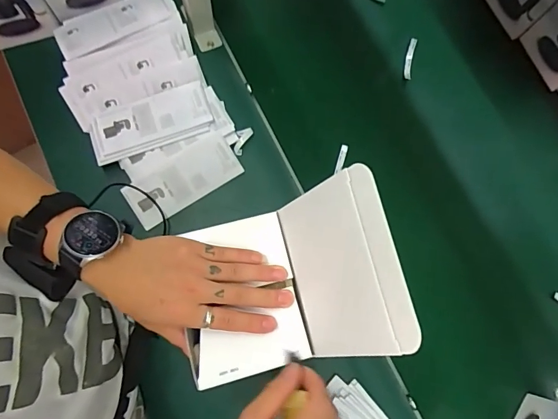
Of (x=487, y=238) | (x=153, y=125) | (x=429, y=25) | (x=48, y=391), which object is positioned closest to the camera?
(x=48, y=391)

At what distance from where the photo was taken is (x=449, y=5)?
0.793 meters

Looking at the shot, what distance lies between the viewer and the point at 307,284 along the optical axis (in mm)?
397

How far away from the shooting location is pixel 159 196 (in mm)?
650

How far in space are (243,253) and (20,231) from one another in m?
0.198

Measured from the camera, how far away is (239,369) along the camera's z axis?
1.270 ft

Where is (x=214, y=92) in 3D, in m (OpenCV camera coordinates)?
(-0.106, -0.192, 0.678)

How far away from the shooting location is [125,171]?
0.656 meters

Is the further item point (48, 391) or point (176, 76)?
point (176, 76)

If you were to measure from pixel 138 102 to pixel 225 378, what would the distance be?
0.463 m

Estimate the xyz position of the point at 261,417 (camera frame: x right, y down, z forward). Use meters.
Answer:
(-0.014, 0.174, 0.345)

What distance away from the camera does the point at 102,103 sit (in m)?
0.656

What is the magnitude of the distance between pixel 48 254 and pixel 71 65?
39.8 centimetres

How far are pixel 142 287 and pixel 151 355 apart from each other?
24.1 cm

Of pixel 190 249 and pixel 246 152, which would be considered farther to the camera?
pixel 246 152

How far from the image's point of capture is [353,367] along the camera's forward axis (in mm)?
610

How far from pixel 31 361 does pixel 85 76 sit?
46.3 cm

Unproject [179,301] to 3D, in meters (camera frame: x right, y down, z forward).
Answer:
(-0.089, 0.082, 0.370)

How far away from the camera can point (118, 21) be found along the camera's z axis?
0.660 metres

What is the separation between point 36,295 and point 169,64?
16.69 inches

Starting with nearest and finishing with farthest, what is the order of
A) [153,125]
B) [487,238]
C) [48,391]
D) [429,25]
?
1. [48,391]
2. [153,125]
3. [487,238]
4. [429,25]

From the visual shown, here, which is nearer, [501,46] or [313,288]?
[313,288]

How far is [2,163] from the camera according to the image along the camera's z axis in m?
0.382
